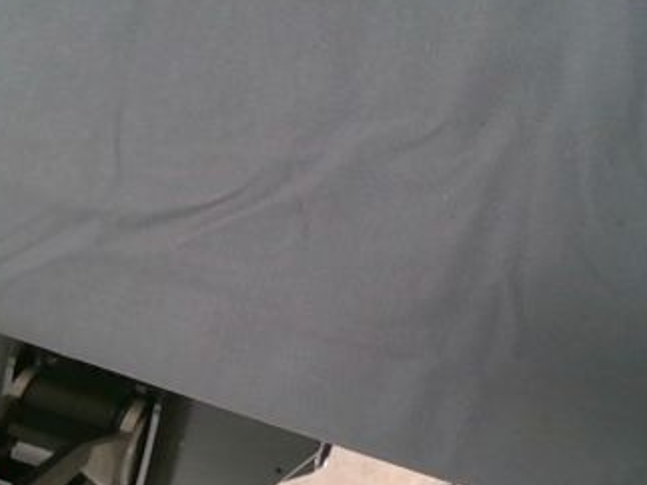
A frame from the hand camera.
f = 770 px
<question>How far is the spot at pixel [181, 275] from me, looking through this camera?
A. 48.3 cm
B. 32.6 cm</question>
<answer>B</answer>
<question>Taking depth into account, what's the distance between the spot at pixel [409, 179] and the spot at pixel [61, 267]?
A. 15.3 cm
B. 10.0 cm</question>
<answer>A</answer>
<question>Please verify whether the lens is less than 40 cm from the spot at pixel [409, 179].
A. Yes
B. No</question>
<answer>A</answer>
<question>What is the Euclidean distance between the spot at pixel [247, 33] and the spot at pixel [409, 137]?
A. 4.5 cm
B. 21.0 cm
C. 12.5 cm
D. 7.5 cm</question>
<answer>D</answer>
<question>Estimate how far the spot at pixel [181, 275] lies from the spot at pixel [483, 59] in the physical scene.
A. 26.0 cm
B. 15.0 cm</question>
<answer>B</answer>
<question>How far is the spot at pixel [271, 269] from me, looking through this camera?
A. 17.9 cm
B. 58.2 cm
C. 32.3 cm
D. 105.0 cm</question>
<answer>C</answer>
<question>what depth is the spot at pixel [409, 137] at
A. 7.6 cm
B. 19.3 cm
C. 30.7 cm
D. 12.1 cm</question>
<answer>C</answer>
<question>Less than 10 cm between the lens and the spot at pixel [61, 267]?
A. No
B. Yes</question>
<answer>A</answer>
